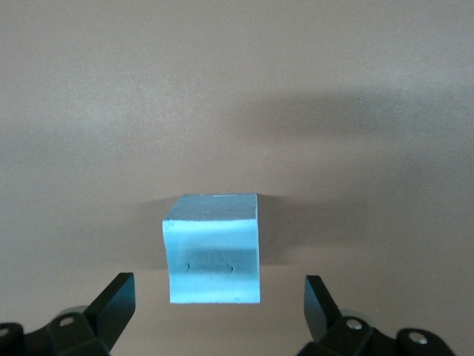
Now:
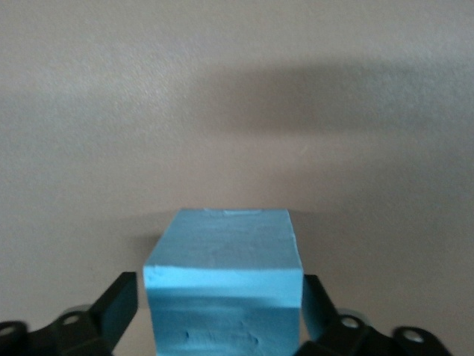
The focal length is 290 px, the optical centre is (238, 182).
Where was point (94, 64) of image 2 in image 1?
[126, 98]
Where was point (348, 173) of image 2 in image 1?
[297, 168]
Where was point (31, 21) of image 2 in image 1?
[87, 72]
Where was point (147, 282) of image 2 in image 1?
[164, 230]
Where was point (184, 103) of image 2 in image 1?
[185, 123]
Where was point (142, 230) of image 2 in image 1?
[156, 211]
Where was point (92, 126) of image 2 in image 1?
[124, 139]
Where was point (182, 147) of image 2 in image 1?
[184, 152]
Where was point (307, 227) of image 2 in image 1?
[271, 206]
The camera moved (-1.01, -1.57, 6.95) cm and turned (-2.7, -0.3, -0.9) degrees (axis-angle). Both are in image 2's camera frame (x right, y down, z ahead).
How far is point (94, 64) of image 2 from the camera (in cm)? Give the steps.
Same point in image 1: (126, 98)
Lens distortion: small
Without the rotation = (126, 98) rotated by (2.7, 0.3, 0.9) degrees = (128, 81)
Parallax in x = 128 - 94 = 34 px
Pixels from centre = 128 - 238 = -110 px
Depth = (focal length * move right - pixels from centre * move ahead) / parallax = (290 * (-1.01) - (-110) * 6.95) / 34 = (-292.9 - (-764.5)) / 34 = 471.6 / 34 = 13.9 cm
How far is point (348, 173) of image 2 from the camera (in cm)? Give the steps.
Same point in image 1: (297, 168)
Lens distortion: small
Without the rotation = (297, 168) rotated by (2.7, 0.3, 0.9) degrees = (299, 155)
Parallax in x = 299 - 348 = -49 px
Pixels from centre = 299 - 238 = 61 px
Depth = (focal length * move right - pixels from centre * move ahead) / parallax = (290 * (-1.01) - 61 * 6.95) / (-49) = (-292.9 - 423.95) / (-49) = -716.85 / (-49) = 14.6 cm
